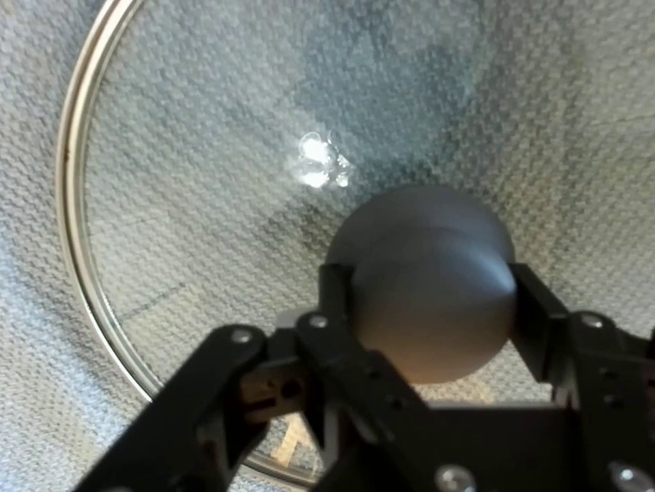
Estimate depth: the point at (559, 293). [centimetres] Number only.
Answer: 20.1
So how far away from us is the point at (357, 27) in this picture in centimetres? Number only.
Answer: 16.5
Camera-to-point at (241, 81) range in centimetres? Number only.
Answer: 17.3
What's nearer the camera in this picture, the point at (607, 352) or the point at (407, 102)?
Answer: point at (607, 352)
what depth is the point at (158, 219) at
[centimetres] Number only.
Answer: 19.4
